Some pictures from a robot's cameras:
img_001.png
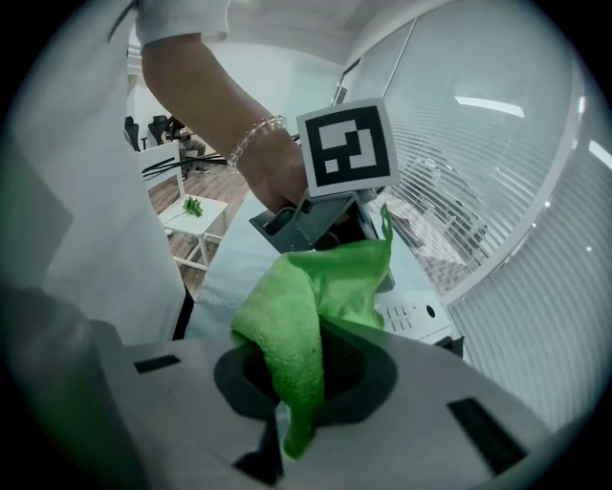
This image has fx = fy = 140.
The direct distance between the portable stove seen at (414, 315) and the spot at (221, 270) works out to 0.295 metres.
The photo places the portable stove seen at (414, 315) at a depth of 0.158 metres.
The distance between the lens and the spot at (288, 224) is 0.147 metres.
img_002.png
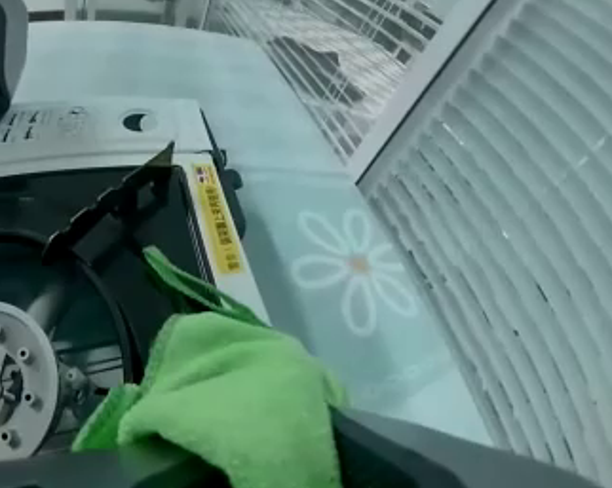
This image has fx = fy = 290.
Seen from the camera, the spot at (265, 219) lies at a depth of 0.284 metres.
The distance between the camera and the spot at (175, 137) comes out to 0.178 metres.
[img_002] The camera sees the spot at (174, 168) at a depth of 0.162 metres.
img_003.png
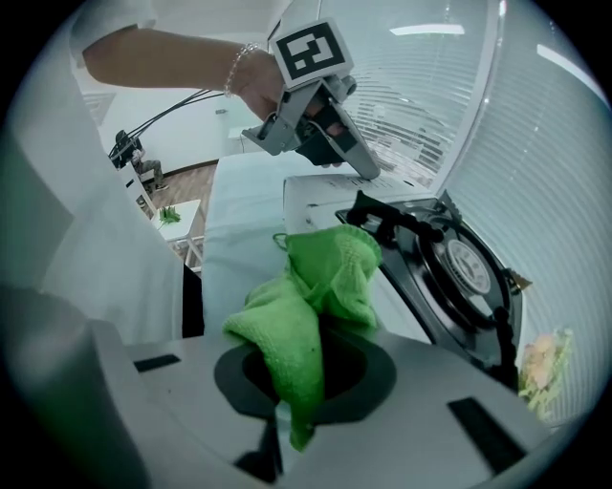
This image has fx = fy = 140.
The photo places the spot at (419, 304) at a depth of 0.074 metres.
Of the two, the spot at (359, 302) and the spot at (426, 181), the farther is the spot at (426, 181).
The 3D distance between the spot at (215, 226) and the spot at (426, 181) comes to 0.597 metres.
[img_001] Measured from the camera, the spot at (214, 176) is 2.233 metres away.
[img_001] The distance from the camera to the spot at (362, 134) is 0.079 metres.
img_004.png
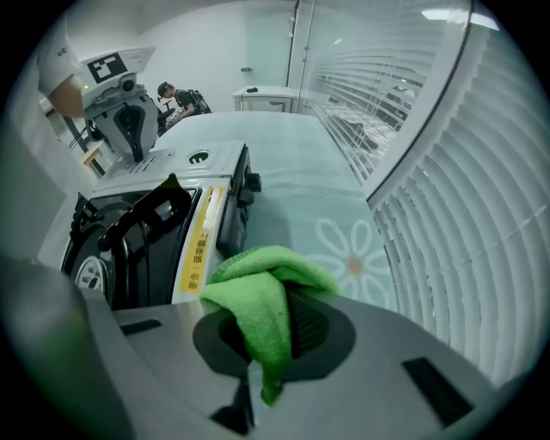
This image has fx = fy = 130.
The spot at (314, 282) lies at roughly 0.099 metres from the camera.
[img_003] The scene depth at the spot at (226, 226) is 0.212 metres.
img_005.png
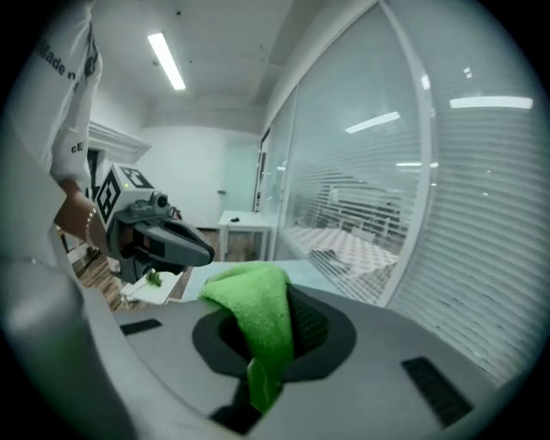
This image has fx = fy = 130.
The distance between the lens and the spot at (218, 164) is 2.712 metres.
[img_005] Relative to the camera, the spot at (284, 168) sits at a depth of 1.277 metres.
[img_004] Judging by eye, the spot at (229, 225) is 0.091 metres from the camera.
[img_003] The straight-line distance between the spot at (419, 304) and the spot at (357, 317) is 0.041 metres.
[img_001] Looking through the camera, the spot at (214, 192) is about 1.857 metres away.
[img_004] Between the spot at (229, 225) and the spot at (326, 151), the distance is 0.320 metres.
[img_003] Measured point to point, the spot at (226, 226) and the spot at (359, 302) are 0.218 metres apart.
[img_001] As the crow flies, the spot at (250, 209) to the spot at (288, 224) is 0.268 metres.
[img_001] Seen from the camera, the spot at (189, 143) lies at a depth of 1.773 metres.
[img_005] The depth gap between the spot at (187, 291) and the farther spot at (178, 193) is 2.211 metres.
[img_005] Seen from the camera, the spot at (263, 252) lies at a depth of 1.597 metres.
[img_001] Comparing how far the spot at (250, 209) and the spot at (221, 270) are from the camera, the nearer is the spot at (221, 270).
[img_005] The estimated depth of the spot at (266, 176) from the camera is 1.963 metres.
